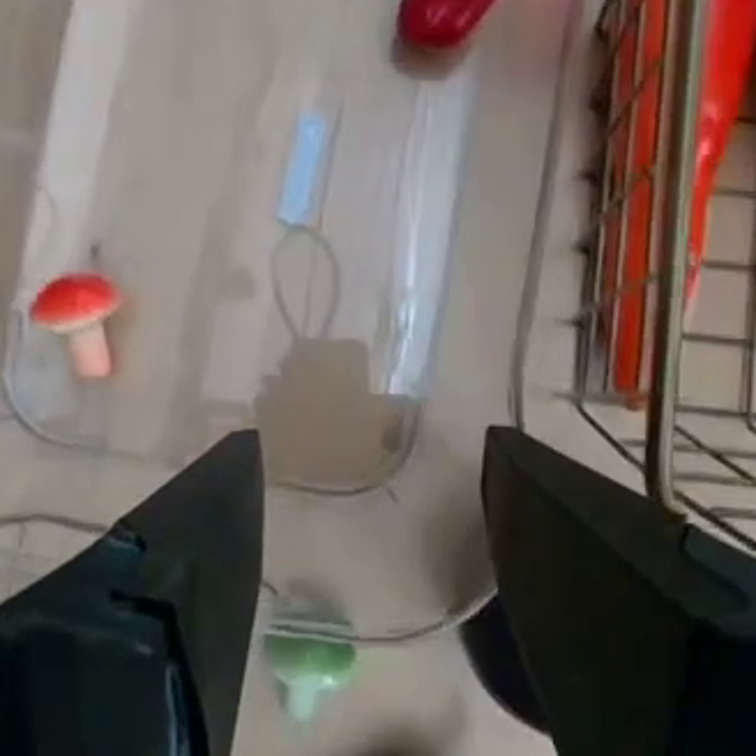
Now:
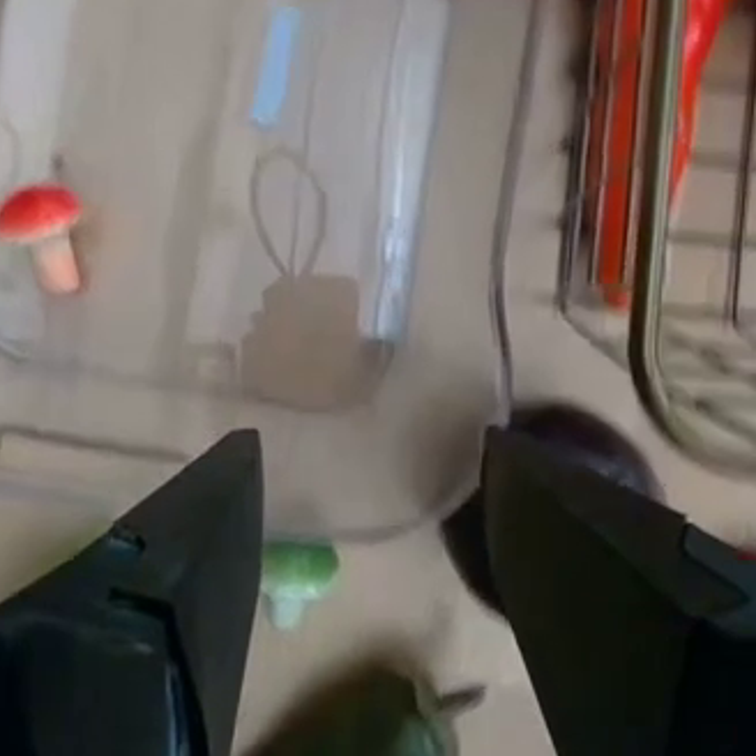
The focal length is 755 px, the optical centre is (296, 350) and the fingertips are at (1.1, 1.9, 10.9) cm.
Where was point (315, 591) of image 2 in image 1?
[331, 682]
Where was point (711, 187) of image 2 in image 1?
[722, 292]
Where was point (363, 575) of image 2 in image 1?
[379, 669]
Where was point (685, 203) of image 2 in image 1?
[697, 307]
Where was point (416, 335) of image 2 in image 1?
[434, 422]
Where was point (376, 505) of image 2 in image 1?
[395, 598]
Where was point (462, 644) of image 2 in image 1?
[478, 745]
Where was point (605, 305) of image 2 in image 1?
[622, 406]
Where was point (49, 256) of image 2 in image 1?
[84, 344]
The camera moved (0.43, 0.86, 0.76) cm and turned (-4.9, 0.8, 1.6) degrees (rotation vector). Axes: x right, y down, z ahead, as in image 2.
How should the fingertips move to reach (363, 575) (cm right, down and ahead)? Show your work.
Same point in image 1: (379, 669)
Lens distortion: small, but there's too little parallax to triangulate reliably
Depth by eye ≈ 25.1 cm
Right of the camera = (x − centre x) × depth / focal length = (363 − 296) × 25.1 / 755 = 2.2 cm
Down from the camera = (y − centre y) × depth / focal length = (575 − 350) × 25.1 / 755 = 7.5 cm
Offset = (right, down, depth) − fingertips = (2.2, 7.5, 25.1) − (1.1, 1.9, 10.9) = (1.1, 5.6, 14.2) cm
Is that point where the fingertips would close? no
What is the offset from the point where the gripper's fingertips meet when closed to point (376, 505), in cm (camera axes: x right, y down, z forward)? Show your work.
Same point in image 1: (395, 598)
Lens distortion: small
With the camera's turn undone = (395, 598) rotated by (4.9, -0.8, -1.6) degrees = (388, 525)
Shift in y = 525 − 505 = 20 px
Pixels from centre = 525 − 350 = 175 px
Depth = (focal length × move down − pixels from centre × move ahead) / shift = (755 × 0.86 − 175 × 0.76) / 20 = (649.3 − 133) / 20 = 516.3 / 20 = 25.8 cm
Right of the camera = (x − centre x) × depth / focal length = (376 − 296) × 25.8 / 755 = 2.7 cm
Down from the camera = (y − centre y) × depth / focal length = (505 − 350) × 25.8 / 755 = 5.3 cm
Offset = (right, down, depth) − fingertips = (2.7, 5.3, 25.8) − (1.1, 1.9, 10.9) = (1.6, 3.4, 14.9) cm
Is that point where the fingertips would close? no
